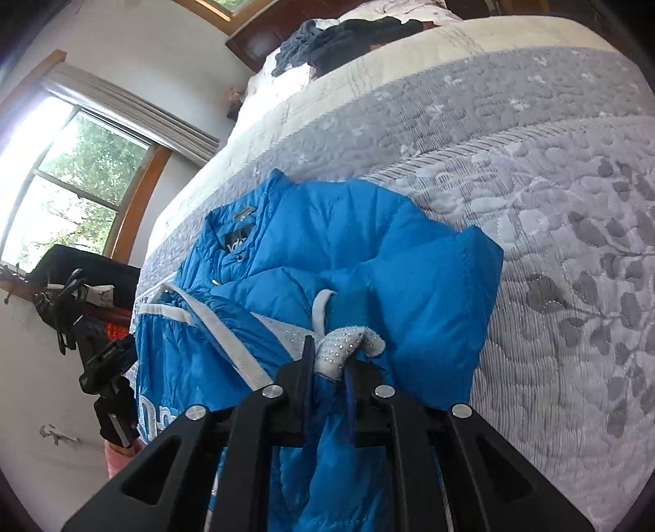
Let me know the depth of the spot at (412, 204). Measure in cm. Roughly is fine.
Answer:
Approx. 16cm
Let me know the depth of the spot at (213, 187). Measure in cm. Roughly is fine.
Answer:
Approx. 48cm
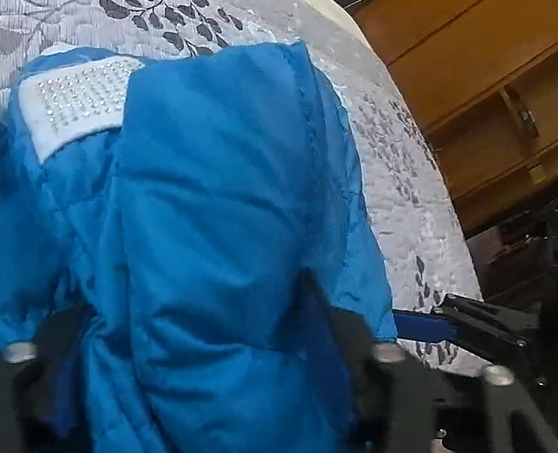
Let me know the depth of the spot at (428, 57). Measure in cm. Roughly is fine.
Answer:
Approx. 166cm
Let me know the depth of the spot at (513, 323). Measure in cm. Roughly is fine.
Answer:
Approx. 22cm
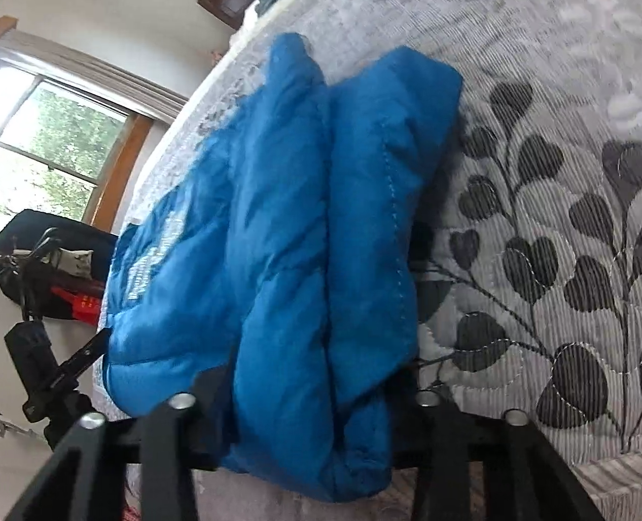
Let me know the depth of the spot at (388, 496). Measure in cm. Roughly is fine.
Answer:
Approx. 10cm
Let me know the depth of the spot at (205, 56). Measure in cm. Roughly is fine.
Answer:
Approx. 253cm
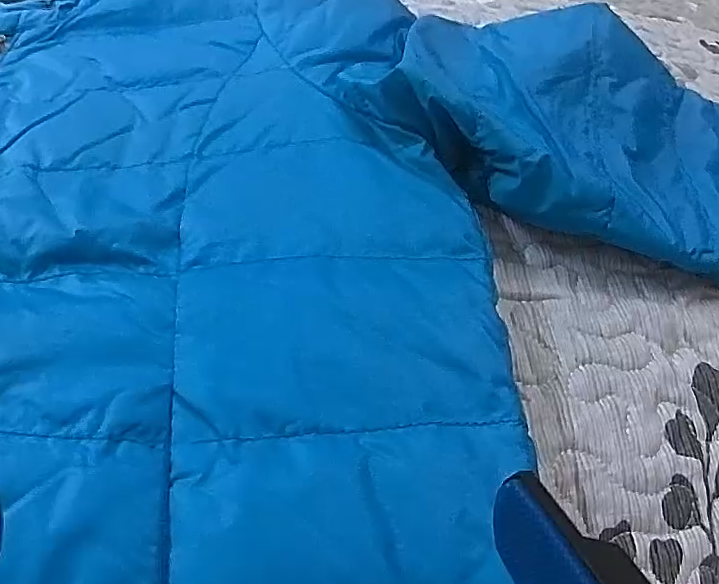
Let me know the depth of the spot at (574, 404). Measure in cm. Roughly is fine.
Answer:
Approx. 21cm
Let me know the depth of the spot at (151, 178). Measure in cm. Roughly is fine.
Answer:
Approx. 22cm
